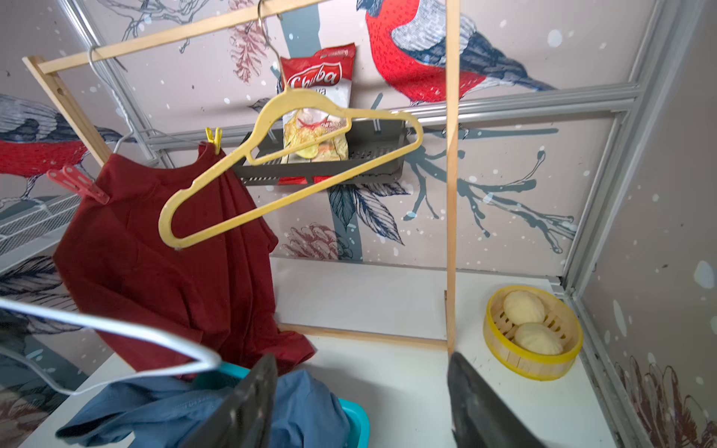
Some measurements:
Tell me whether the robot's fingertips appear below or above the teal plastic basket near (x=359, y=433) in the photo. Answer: Above.
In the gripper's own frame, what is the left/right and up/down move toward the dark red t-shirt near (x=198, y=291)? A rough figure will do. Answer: 267 mm to the left / 191 mm down.
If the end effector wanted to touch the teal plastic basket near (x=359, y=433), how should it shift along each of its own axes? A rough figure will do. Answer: 2 mm to the left / 338 mm down / 139 mm forward.
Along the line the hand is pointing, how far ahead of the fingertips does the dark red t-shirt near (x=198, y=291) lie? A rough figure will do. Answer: Roughly 255 mm.
